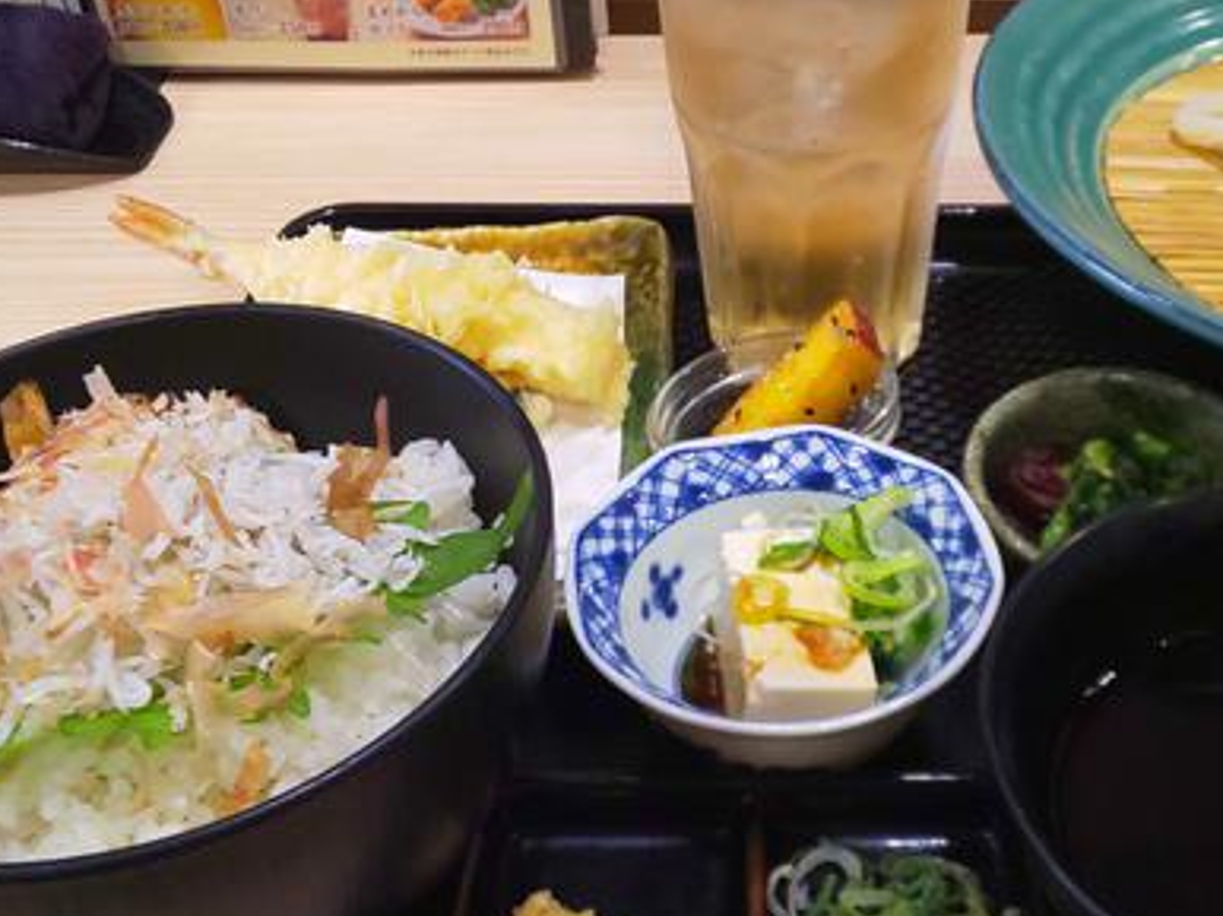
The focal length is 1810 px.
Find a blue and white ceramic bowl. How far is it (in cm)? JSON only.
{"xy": [685, 578], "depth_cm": 39.9}
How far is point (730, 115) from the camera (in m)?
0.45
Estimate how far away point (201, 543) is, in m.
0.35
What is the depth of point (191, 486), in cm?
35.3
